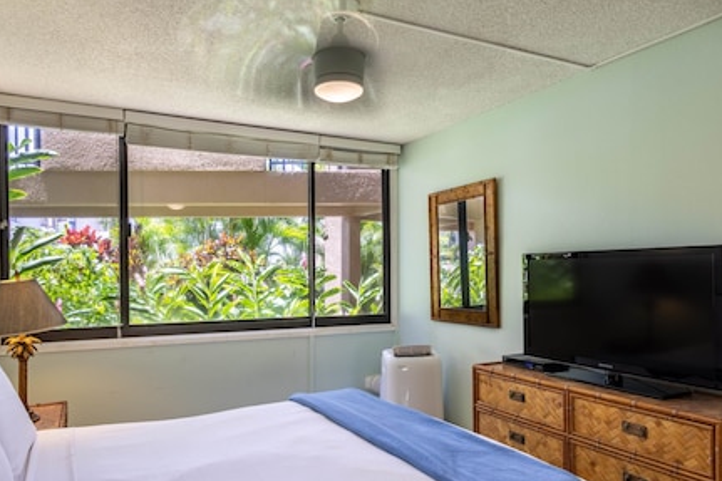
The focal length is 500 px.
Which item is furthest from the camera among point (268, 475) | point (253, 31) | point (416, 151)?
point (416, 151)

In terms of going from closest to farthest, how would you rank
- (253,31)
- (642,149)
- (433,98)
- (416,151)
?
(253,31), (642,149), (433,98), (416,151)

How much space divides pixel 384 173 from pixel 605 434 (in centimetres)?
290

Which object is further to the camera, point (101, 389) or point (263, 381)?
point (263, 381)

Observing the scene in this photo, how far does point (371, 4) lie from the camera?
2.20m

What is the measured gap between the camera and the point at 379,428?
2121 millimetres

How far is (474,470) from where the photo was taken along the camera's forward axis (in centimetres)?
175

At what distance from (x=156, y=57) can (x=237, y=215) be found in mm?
1565

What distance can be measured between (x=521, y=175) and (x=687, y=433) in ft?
6.06

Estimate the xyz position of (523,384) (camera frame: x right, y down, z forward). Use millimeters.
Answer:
(869, 791, 2797)

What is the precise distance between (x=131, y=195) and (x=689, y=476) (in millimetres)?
3538

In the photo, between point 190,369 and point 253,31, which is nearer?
point 253,31

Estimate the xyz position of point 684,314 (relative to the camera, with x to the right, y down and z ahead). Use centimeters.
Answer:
(140, 33, 235)

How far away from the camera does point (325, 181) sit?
4.41 m

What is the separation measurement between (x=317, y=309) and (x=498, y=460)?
2.61m

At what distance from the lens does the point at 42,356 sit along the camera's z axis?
309 centimetres

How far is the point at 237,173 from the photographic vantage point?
4020 millimetres

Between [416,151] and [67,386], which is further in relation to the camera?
[416,151]

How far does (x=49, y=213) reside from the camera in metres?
3.28

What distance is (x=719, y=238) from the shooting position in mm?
2484

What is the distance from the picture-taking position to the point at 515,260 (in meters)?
3.49

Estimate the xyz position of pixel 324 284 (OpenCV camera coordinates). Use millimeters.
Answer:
(-335, 387, 4352)

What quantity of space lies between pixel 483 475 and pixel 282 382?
2493mm
